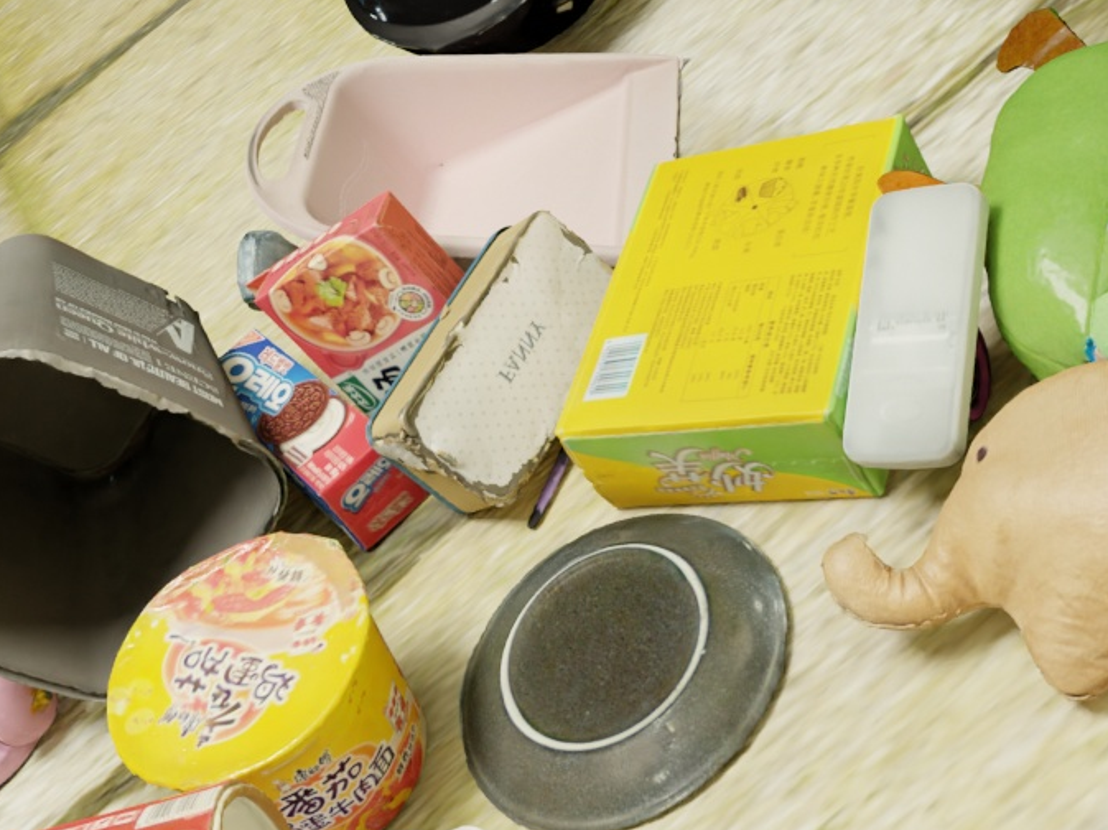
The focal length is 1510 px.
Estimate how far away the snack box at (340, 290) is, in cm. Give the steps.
Edges: (250, 276), (382, 403)
True span: about 11.3 cm
Span in pixels = sqrt((382 - 250)^2 + (403 - 276)^2) = 183 px
Depth = focal length * true span / span in pixels = 1510 * 11.3 / 183 = 93.2 cm
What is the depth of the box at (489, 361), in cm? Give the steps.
Edges: (587, 245), (428, 490)
True span: about 16.8 cm
Span in pixels = sqrt((587 - 428)^2 + (490 - 245)^2) = 292 px
Depth = focal length * true span / span in pixels = 1510 * 16.8 / 292 = 86.9 cm
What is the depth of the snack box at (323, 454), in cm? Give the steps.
Edges: (239, 340), (397, 527)
True span: about 15.5 cm
Span in pixels = sqrt((397 - 239)^2 + (527 - 340)^2) = 245 px
Depth = focal length * true span / span in pixels = 1510 * 15.5 / 245 = 95.5 cm
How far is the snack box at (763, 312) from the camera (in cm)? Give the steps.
Edges: (744, 146), (744, 501)
True span: about 18.9 cm
Span in pixels = 501 - 146 = 355 px
Depth = focal length * true span / span in pixels = 1510 * 18.9 / 355 = 80.4 cm
